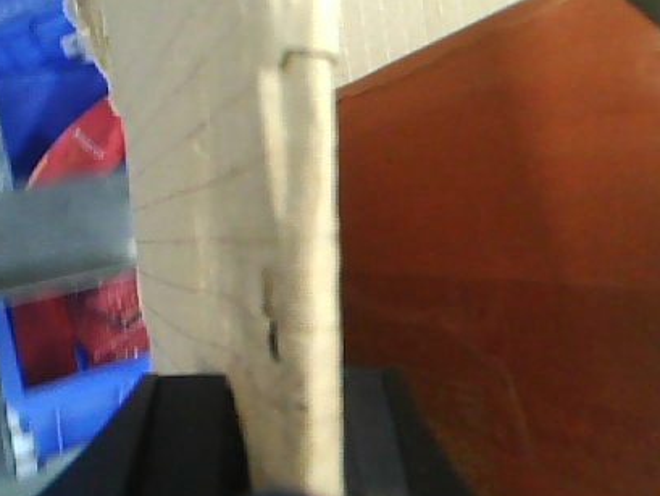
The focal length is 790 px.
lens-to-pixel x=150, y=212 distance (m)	0.173
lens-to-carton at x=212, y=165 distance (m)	0.101
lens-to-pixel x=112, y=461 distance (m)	0.084
